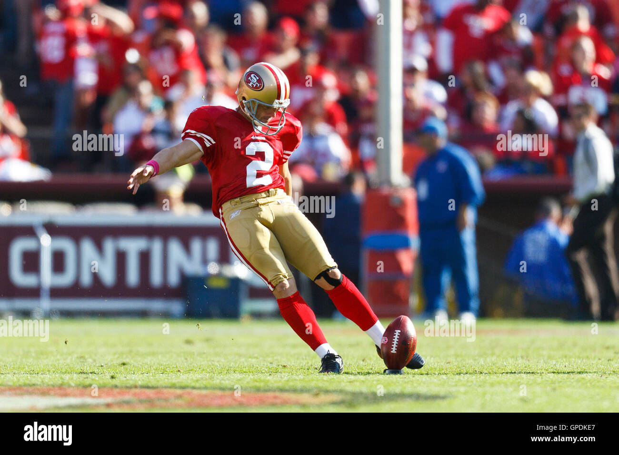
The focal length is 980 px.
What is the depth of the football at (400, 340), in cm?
632.0
